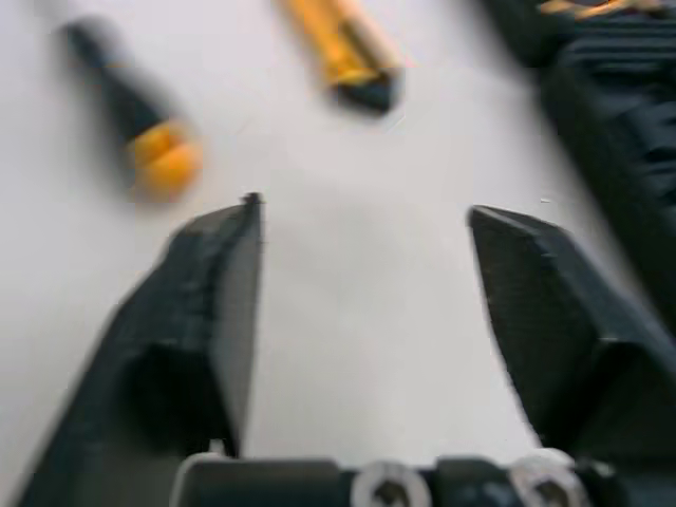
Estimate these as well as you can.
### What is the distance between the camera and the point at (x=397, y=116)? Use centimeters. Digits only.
18.6

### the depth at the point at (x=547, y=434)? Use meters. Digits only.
0.068

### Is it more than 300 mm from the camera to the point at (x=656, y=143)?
No

